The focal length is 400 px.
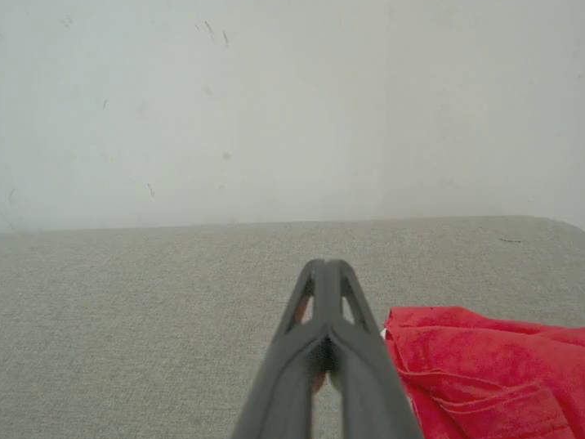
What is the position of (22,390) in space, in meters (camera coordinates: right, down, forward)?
(-0.172, 0.109, 0.268)

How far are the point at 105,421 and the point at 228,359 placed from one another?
0.253 ft

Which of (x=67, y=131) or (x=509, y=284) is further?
(x=67, y=131)

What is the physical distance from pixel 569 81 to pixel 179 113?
51.4 cm

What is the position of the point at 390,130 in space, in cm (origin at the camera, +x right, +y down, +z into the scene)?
(13.4, -12.2, 54.0)

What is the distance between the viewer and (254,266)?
0.377 metres

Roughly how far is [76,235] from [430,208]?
1.534 feet

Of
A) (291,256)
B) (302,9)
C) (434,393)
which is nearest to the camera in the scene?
(434,393)

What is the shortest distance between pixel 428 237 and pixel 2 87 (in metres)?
0.597

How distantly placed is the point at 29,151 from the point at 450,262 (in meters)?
0.606

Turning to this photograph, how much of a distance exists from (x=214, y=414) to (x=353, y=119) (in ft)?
1.347

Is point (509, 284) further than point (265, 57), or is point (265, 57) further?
point (265, 57)

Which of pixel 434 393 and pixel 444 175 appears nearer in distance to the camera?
pixel 434 393

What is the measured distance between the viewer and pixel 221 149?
22.88 inches

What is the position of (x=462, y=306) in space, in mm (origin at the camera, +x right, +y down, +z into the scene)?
(134, 68, 305)

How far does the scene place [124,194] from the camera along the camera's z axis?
2.086 ft

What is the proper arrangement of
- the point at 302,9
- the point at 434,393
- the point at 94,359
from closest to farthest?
the point at 434,393 < the point at 94,359 < the point at 302,9

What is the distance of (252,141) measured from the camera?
0.571m

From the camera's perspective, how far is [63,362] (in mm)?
285

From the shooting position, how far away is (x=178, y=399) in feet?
0.820

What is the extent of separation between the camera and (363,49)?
0.494m

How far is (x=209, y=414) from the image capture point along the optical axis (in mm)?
240

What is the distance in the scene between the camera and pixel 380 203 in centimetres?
59.4
